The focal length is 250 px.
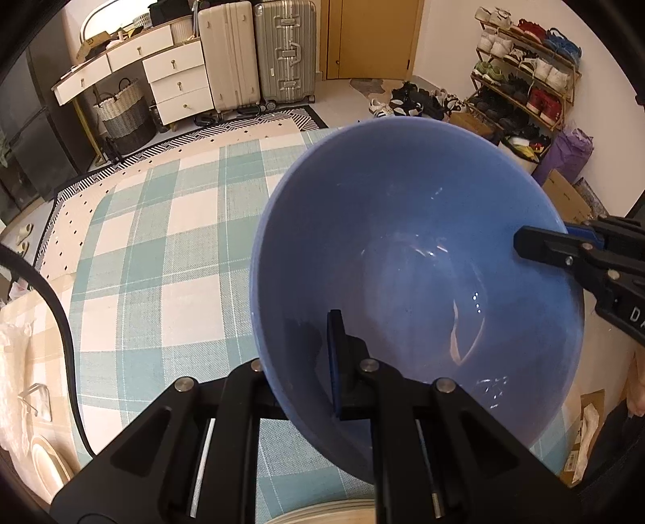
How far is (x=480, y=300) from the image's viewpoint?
15.3 cm

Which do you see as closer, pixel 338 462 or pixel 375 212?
pixel 338 462

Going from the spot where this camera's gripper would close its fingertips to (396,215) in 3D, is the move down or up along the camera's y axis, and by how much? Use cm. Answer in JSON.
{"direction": "up", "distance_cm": 6.0}

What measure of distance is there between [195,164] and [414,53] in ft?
8.613

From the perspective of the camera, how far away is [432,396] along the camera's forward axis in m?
0.061

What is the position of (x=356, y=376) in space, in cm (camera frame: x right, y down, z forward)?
(1.3, 4.1, 7.3)

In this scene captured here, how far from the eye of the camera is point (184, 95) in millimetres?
1206

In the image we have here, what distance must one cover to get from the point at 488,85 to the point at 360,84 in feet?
3.875

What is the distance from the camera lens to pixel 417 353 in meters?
0.149

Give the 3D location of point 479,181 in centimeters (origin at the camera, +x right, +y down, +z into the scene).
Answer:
(10.9, -4.6, 13.4)

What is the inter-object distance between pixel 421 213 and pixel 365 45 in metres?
2.393

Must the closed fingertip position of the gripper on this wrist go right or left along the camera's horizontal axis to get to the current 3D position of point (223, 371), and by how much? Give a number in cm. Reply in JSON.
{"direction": "left", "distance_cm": 9.9}

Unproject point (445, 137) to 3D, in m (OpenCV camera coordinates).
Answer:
(0.076, -0.067, 0.120)

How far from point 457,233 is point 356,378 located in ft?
0.451

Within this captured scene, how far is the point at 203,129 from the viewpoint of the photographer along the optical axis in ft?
4.510

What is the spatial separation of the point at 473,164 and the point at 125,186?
22.75 inches

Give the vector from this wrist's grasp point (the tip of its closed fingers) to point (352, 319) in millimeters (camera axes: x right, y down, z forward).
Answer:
(23, 8, 20)

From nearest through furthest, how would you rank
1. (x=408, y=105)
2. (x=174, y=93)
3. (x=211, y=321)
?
(x=211, y=321), (x=174, y=93), (x=408, y=105)

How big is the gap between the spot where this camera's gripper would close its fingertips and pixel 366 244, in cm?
5.9

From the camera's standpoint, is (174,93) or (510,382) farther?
(174,93)

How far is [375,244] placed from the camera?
16.3 centimetres

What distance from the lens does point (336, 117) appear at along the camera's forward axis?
1431 millimetres

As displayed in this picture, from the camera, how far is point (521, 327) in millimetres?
117

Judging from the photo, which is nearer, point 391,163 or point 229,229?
point 391,163

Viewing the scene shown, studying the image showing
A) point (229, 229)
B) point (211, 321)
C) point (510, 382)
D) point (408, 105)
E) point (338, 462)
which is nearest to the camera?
point (338, 462)

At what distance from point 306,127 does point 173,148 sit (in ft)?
2.765

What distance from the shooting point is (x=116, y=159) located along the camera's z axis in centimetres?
127.3
